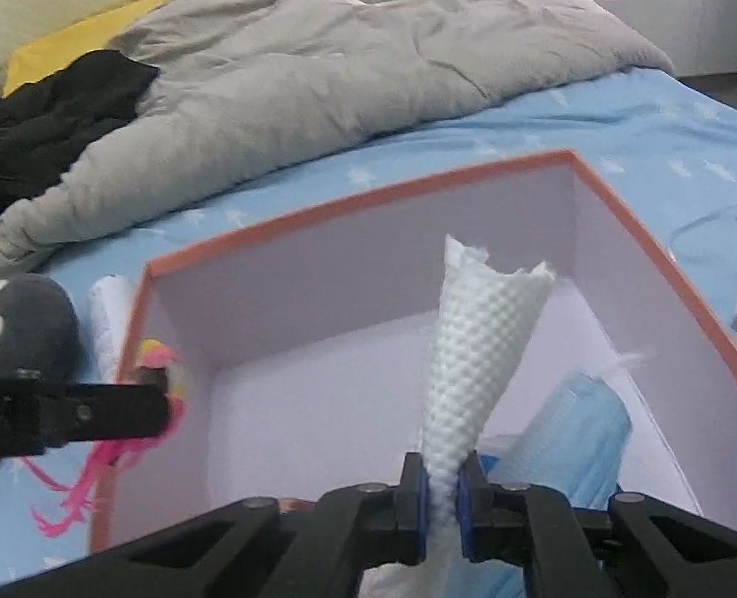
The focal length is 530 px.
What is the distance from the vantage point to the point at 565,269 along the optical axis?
0.39 meters

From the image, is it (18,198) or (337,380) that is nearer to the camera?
(337,380)

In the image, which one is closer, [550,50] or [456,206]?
[456,206]

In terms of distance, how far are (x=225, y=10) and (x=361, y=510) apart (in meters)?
1.05

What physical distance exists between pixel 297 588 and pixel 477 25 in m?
0.84

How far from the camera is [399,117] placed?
1.904 feet

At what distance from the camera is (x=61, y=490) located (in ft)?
1.15

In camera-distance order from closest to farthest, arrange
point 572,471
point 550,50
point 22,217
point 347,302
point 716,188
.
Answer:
point 572,471, point 347,302, point 716,188, point 22,217, point 550,50

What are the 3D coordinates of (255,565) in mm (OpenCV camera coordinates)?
(-19, 41, 73)

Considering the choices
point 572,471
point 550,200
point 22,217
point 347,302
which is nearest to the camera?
point 572,471

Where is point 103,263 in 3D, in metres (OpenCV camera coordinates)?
(-0.313, -0.045, 0.564)

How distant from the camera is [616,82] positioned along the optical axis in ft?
2.07

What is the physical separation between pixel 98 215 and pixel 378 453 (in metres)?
0.45

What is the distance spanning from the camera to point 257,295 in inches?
14.67

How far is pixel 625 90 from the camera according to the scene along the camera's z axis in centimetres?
61.1

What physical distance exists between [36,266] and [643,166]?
0.74m

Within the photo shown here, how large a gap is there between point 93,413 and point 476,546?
121 mm

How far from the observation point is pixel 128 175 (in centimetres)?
55.8

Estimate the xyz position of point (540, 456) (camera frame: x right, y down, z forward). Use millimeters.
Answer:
(67, 62, 193)

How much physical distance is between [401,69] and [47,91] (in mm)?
696

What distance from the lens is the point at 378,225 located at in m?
0.35

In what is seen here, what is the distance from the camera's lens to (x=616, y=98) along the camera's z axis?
23.40 inches

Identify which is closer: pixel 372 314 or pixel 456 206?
pixel 456 206
